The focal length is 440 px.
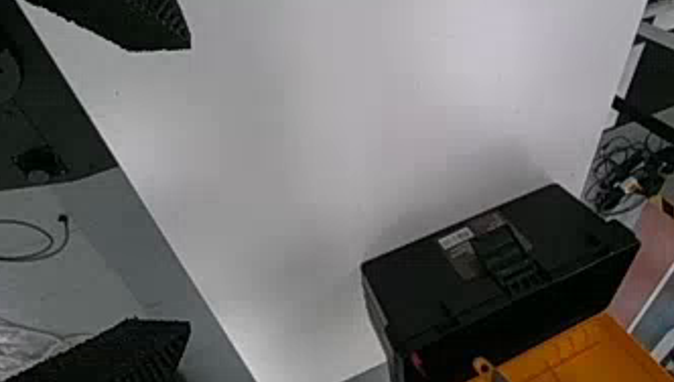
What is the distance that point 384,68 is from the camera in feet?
1.384

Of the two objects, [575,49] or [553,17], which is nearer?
[553,17]

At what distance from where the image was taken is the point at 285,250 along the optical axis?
1.749 ft

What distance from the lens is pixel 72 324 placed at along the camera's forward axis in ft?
5.019

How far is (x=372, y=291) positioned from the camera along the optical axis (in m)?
0.570

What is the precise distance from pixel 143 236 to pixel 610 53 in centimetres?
133.5

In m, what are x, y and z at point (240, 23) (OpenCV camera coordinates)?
(-0.076, -0.133, 0.349)

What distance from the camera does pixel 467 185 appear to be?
23.03 inches

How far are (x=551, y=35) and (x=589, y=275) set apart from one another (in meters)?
0.382

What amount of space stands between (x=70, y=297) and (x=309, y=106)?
1396mm

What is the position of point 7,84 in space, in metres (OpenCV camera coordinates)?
(-0.496, -0.161, 0.679)

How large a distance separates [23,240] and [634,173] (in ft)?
8.746

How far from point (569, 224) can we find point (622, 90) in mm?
1594

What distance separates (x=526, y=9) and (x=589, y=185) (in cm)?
207.7

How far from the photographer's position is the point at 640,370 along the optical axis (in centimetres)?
62.9

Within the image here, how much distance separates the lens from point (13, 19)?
2.128ft

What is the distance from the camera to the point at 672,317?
432.2 centimetres

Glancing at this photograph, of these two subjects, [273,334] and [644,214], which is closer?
[273,334]

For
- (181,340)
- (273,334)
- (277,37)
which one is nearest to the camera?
(181,340)

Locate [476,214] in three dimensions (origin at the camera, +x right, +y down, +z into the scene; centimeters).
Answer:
(20.4, 3.4, 63.5)

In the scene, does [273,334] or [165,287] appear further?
[165,287]

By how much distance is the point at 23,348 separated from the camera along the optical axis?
152.1 centimetres

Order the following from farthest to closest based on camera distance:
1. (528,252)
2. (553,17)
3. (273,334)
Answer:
(273,334)
(528,252)
(553,17)
